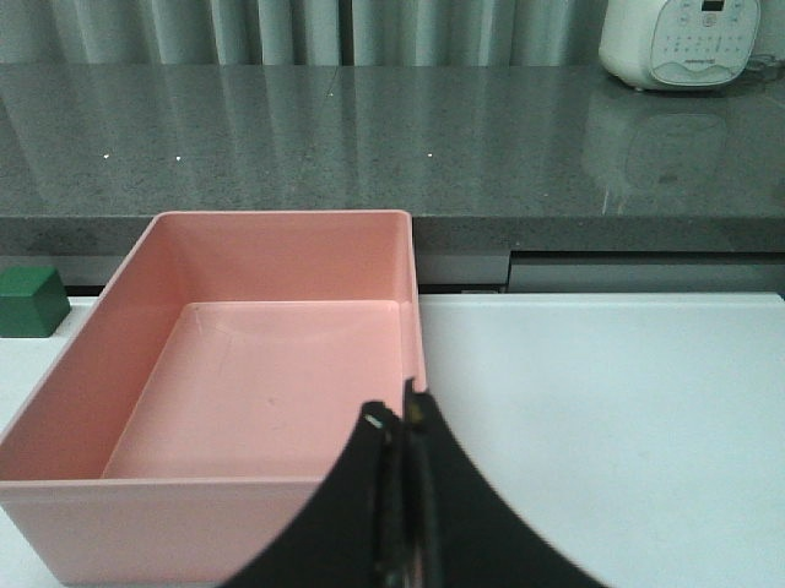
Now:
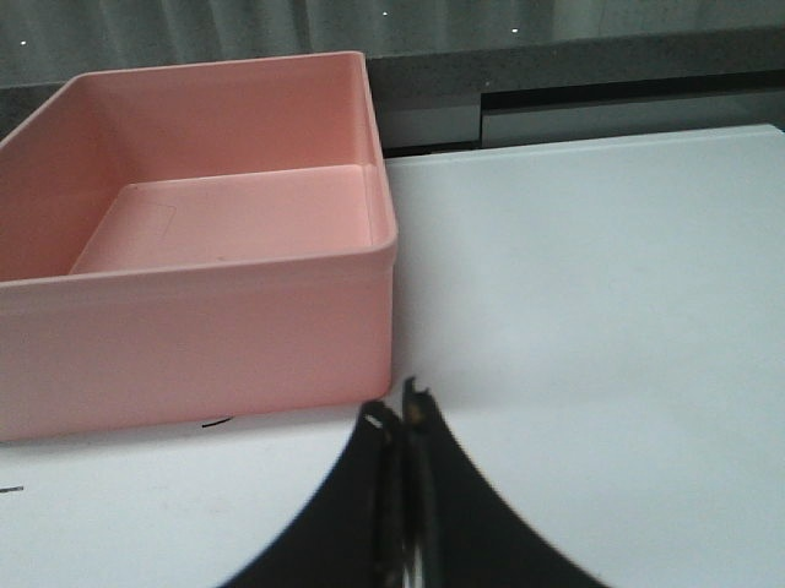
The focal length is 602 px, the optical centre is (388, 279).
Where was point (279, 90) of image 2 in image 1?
[332, 237]
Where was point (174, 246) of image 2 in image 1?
[229, 379]
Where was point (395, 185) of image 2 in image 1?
[426, 322]
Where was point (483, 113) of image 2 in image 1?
[512, 262]
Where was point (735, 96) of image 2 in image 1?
[745, 268]
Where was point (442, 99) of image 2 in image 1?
[476, 250]
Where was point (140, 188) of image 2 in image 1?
[201, 308]
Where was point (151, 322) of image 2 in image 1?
[221, 510]
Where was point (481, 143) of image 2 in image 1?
[508, 287]
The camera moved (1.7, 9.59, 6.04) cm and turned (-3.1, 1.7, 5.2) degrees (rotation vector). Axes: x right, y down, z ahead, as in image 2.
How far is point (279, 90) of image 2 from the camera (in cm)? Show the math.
Match in image 1: (332, 237)
Lens distortion: small
With the camera's turn undone = (332, 237) rotated by (3.1, -1.7, -5.2) degrees = (309, 210)
Parallax in y = 210 - 90 = 120 px
Pixels from centre = 210 - 279 = -69 px
Depth = (focal length · move down - pixels from centre · move ahead) / parallax = (602 · 9.59 - (-69) · 6.04) / 120 = (5773.18 - (-416.76)) / 120 = 6189.94 / 120 = 51.6 cm
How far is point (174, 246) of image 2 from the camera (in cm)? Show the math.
Match in image 1: (229, 379)
Lens distortion: small
With the camera's turn undone = (229, 379) rotated by (3.1, -1.7, -5.2) degrees = (219, 361)
Parallax in y = 361 - 246 = 115 px
Pixels from centre = 361 - 279 = 82 px
Depth = (focal length · move down - pixels from centre · move ahead) / parallax = (602 · 9.59 - 82 · 6.04) / 115 = (5773.18 - 495.28) / 115 = 5277.9 / 115 = 45.9 cm
